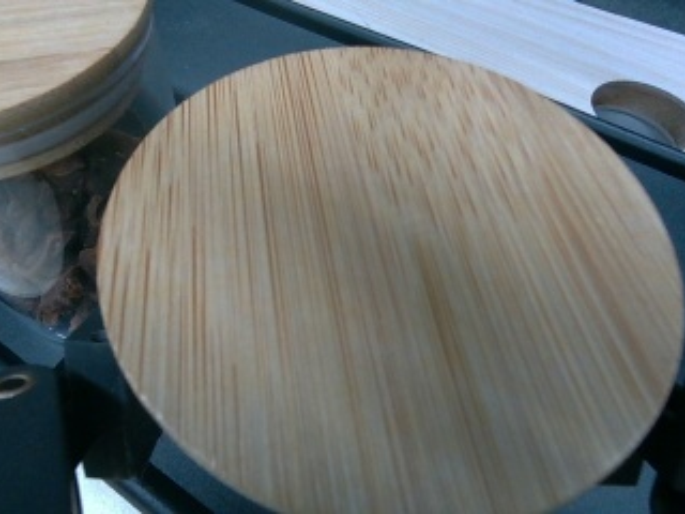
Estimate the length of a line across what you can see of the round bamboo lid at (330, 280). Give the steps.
Physical span: about 8.6 cm
Endpoints: (97, 280), (681, 280)
Span in pixels = 681 - 97 = 584 px
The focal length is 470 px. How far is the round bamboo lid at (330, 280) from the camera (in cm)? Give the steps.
Distance = focal length * physical span / span in pixels = 470 * 8.6 / 584 = 6.9 cm
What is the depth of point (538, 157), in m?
0.080
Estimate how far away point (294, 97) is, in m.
0.087
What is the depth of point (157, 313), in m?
0.065
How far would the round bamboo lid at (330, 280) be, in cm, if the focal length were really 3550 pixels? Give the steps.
Distance = focal length * physical span / span in pixels = 3550 * 8.6 / 584 = 52.3 cm
